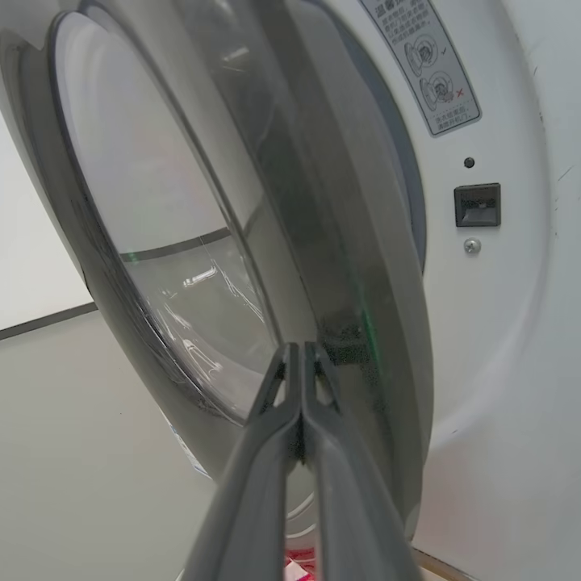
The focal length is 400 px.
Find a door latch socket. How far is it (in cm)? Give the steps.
Pixel: (478, 204)
Edges: (477, 185), (479, 227)
Size in pixels = √((479 - 477)² + (227 - 185)²) = 42 px
Real size ≈ 2.1 cm
Distance from the camera = focal length × real size / size in pixels = 400 × 2.1 / 42 = 20.0 cm
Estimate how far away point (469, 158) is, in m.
0.188
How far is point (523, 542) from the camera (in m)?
0.260
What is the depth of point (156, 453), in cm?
78.2
